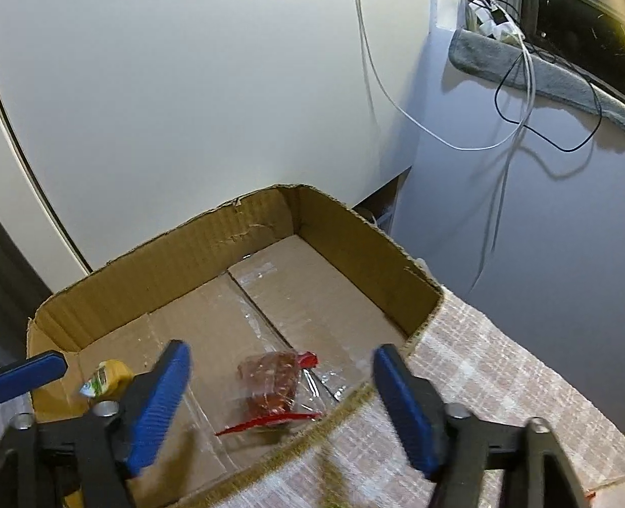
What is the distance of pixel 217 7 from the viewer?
0.19 metres

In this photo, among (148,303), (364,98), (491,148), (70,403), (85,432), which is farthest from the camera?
(491,148)

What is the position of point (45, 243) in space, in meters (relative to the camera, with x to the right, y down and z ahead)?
(-0.211, -0.011, 0.180)

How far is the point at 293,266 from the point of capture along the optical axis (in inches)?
10.75

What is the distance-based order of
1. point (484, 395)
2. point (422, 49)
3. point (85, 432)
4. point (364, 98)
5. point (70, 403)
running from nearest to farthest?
point (85, 432)
point (70, 403)
point (484, 395)
point (364, 98)
point (422, 49)

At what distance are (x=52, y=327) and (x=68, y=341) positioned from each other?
2.3 cm

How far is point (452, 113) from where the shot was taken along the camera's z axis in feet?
1.70

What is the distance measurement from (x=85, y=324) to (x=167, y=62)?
0.23m

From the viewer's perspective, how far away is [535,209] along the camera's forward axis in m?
0.48

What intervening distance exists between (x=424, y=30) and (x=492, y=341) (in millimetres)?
515

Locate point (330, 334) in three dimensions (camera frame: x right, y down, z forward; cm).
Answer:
(1.4, 6.0, 22.6)

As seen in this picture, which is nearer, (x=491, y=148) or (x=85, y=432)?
(x=85, y=432)

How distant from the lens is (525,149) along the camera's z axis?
0.45m

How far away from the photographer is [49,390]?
0.449ft

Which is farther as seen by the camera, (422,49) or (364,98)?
(422,49)

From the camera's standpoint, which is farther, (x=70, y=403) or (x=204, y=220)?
(x=204, y=220)

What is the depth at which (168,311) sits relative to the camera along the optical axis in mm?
238

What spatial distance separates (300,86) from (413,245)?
566mm

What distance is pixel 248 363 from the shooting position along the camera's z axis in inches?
7.11

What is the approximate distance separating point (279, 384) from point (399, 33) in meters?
0.50

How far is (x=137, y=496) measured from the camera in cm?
13.1

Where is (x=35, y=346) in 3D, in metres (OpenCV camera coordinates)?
(-0.193, 0.064, 0.146)

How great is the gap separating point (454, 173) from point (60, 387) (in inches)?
27.68
